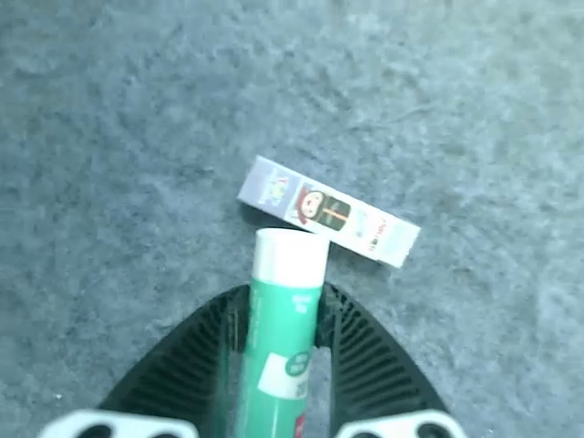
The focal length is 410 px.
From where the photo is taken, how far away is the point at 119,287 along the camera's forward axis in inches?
6.15

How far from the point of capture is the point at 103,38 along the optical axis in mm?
149

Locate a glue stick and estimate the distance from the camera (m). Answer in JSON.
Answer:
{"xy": [278, 366], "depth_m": 0.110}

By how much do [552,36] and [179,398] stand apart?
16.2cm

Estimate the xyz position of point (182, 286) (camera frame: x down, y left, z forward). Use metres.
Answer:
(0.025, 0.045, 0.155)

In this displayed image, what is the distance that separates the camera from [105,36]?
0.149m

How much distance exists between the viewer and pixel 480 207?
149 millimetres

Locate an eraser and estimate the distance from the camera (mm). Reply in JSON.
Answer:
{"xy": [328, 218], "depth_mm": 136}

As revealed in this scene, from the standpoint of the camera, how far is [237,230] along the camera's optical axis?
0.501 ft

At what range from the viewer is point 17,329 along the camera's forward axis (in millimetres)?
159

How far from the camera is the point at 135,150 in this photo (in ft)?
0.498

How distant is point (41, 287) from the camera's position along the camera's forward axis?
0.516ft

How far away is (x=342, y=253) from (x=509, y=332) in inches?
2.68

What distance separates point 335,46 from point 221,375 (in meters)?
0.115

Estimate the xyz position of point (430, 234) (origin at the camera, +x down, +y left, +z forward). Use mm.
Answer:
(5, -47, 150)

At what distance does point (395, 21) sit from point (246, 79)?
5.6 cm
